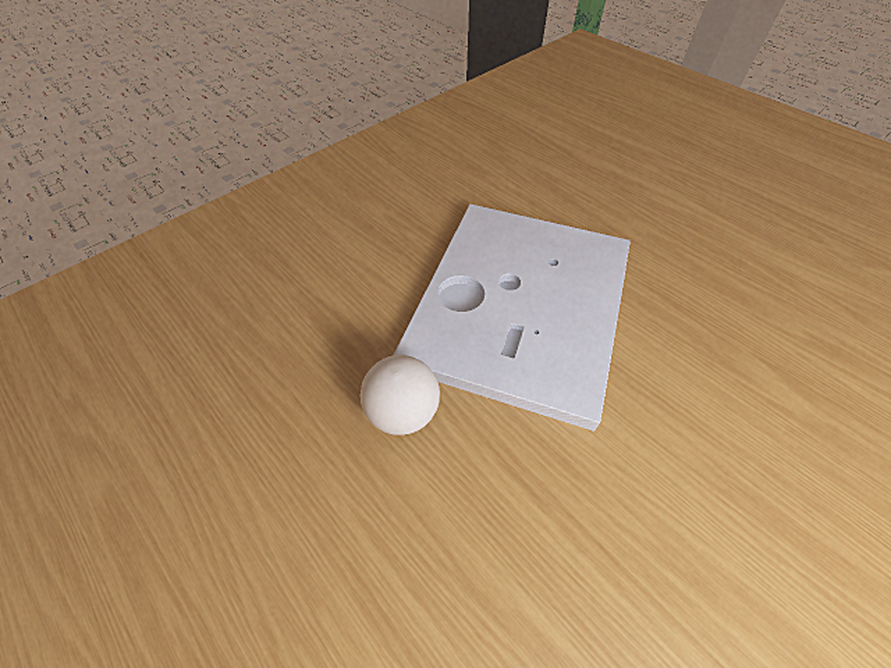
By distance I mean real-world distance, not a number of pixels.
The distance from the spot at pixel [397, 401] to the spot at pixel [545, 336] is 6 in.
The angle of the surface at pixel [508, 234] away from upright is 90 degrees.
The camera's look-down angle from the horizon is 55 degrees.
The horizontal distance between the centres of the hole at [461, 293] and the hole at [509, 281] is 2 in.
